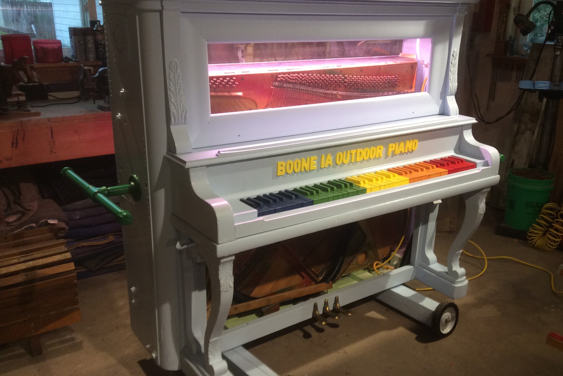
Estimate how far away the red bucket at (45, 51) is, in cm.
340.0
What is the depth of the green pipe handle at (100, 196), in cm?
185.9
